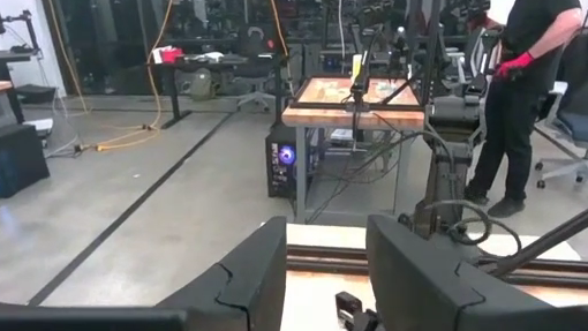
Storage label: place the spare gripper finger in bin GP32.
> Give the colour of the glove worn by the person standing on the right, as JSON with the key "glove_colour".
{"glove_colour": "red"}
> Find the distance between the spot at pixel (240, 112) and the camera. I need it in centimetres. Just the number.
490
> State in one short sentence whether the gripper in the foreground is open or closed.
The gripper is open, with a gap between its two fingers.
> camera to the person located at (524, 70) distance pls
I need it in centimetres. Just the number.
218
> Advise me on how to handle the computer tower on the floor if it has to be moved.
Shut it down and unplug its cables first, then lift it upright with both hands.
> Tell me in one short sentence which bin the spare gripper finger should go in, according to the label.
The spare gripper finger should go in bin GP32.
